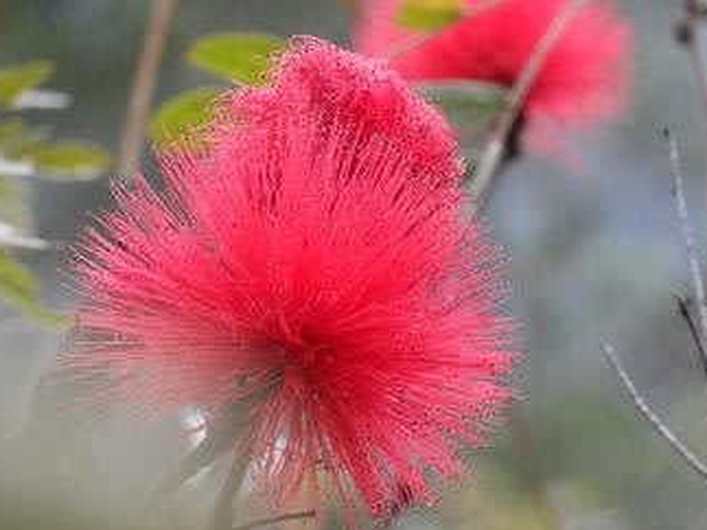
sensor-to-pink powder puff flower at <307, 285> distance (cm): 33
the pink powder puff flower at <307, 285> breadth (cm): 5
